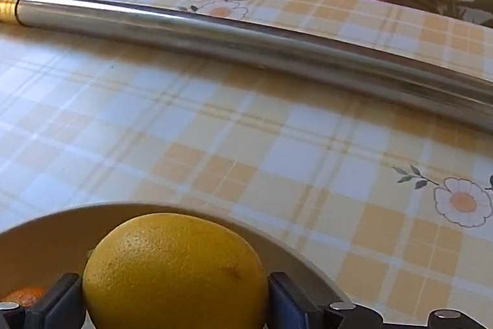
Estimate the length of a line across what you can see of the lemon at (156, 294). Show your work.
Physical span ≈ 5.0 cm
Edges: (83, 283), (265, 311)
Apparent span = sqrt((265 - 83)^2 + (311 - 283)^2) = 184 px
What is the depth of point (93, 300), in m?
0.127
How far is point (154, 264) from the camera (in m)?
0.122
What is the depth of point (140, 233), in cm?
13.0
